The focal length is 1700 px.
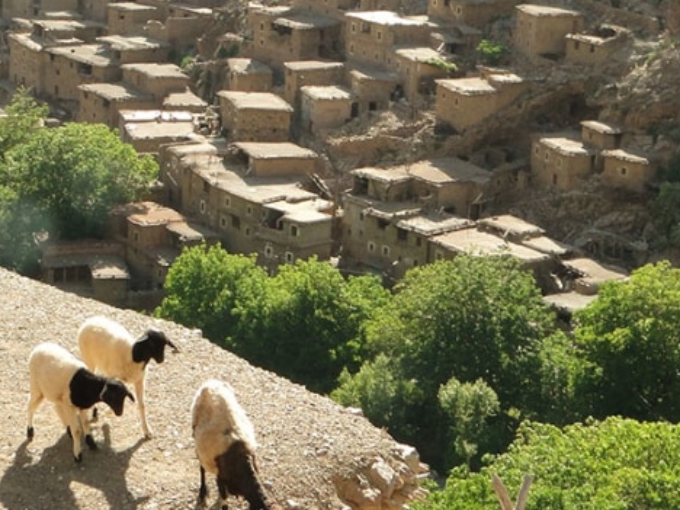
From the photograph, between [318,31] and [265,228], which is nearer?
[265,228]

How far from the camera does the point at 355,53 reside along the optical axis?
1642 inches

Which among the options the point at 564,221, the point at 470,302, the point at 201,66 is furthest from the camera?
the point at 201,66

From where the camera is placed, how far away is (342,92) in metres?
39.7

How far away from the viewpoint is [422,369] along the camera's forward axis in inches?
1176

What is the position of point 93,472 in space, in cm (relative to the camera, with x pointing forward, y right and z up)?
(1060, -155, -137)

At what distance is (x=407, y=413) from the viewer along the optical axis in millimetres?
29227

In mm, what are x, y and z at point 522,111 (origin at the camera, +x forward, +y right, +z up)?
(38642, 4102, 3243)

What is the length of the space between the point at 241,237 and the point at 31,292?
21650 mm

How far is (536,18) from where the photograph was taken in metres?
39.6

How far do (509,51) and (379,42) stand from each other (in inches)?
121

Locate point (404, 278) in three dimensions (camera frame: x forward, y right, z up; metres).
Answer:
(33.59, 1.27, -0.46)

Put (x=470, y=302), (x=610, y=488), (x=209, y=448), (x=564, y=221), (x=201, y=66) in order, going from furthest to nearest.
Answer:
(x=201, y=66) > (x=564, y=221) > (x=470, y=302) > (x=610, y=488) > (x=209, y=448)

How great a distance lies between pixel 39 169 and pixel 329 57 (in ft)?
31.9

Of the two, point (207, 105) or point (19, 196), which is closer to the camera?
point (19, 196)

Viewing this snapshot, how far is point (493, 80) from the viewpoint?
3851 centimetres

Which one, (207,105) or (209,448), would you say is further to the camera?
(207,105)

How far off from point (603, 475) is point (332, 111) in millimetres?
19360

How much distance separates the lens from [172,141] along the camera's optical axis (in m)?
38.7

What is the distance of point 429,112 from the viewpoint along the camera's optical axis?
39005 mm

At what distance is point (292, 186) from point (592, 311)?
8343 mm

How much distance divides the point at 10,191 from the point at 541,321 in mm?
11598

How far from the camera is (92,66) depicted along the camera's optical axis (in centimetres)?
4251
